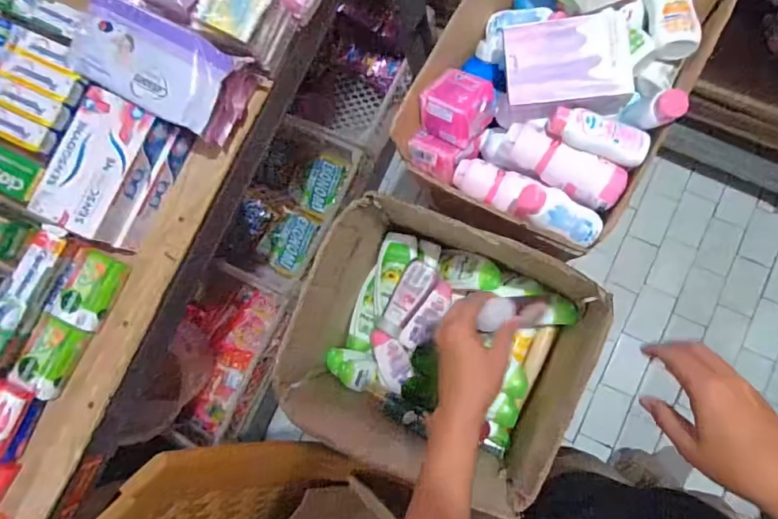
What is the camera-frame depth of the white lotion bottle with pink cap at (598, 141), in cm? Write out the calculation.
Edge pixels: (551, 116), (647, 154)
True size parallel to the image plane: about 12.8 cm
Size in pixels = sqrt((647 - 551)^2 + (154 - 116)^2) = 103 px
Focal length: about 470 px
Depth = focal length * true size / size in pixels = 470 * 12.8 / 103 = 58.4 cm
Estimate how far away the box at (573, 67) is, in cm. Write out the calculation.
Edge pixels: (504, 74), (632, 58)
True size parallel to the image plane: about 16.9 cm
Size in pixels = sqrt((632 - 504)^2 + (74 - 58)^2) = 129 px
Depth = focal length * true size / size in pixels = 470 * 16.9 / 129 = 61.6 cm
